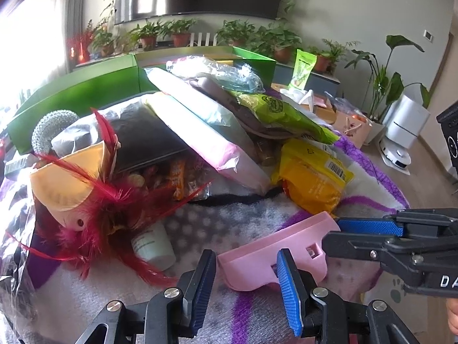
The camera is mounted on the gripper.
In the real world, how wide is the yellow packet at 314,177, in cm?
6.8 cm

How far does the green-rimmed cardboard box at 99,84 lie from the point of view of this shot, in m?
0.208 m

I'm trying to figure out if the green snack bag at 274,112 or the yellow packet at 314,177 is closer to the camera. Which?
the green snack bag

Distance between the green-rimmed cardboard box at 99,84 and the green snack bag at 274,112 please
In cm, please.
27.8 cm

